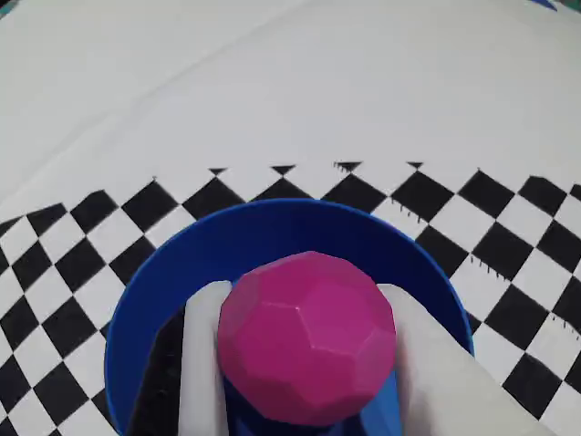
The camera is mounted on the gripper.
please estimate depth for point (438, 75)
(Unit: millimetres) Maybe 246 millimetres.
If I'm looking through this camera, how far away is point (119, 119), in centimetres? Around 24.2 centimetres.
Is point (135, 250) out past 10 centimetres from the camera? yes
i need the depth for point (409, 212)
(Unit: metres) Around 0.193 metres.
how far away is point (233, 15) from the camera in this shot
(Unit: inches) Its depth is about 11.6 inches.
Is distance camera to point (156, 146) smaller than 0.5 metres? yes
